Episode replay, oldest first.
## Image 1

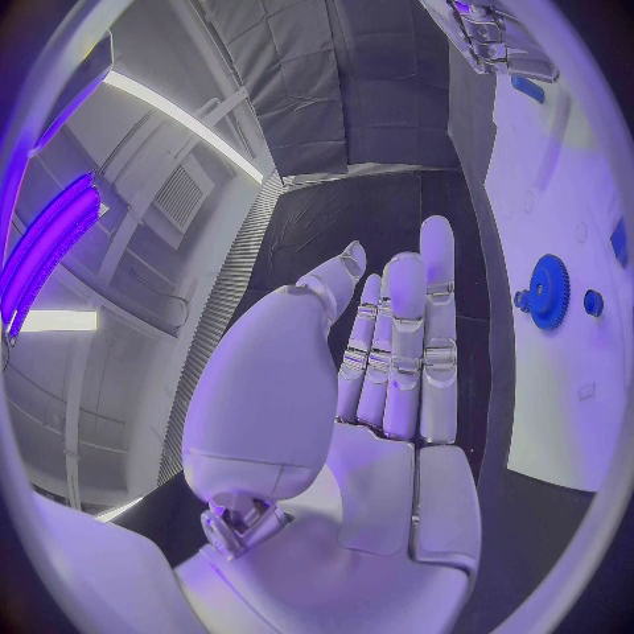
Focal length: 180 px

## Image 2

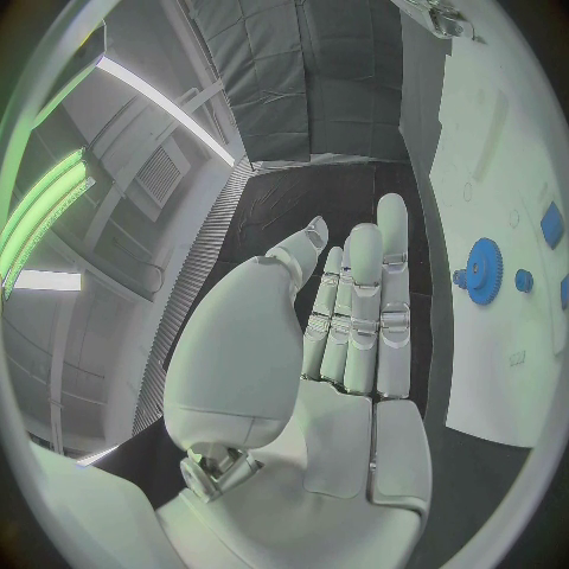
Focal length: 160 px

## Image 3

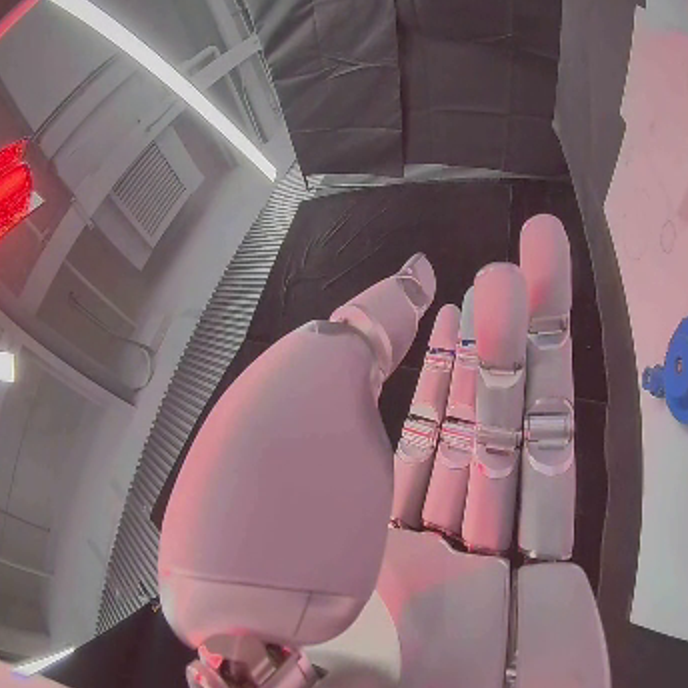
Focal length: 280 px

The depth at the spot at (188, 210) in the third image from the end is 131 centimetres.
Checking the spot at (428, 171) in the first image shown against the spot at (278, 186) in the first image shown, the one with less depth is the spot at (428, 171) in the first image shown.
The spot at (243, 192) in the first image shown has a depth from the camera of 161 centimetres.
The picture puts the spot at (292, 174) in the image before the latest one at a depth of 115 centimetres.
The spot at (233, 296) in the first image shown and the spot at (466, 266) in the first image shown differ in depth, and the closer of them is the spot at (466, 266) in the first image shown.
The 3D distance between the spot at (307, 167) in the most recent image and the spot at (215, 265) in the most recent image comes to 69 centimetres.
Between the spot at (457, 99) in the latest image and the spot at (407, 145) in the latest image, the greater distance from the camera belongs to the spot at (407, 145) in the latest image.
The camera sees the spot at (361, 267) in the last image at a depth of 104 centimetres.
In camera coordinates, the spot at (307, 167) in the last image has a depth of 137 centimetres.
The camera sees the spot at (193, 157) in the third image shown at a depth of 162 centimetres.
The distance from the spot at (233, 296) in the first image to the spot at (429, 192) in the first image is 136 centimetres.
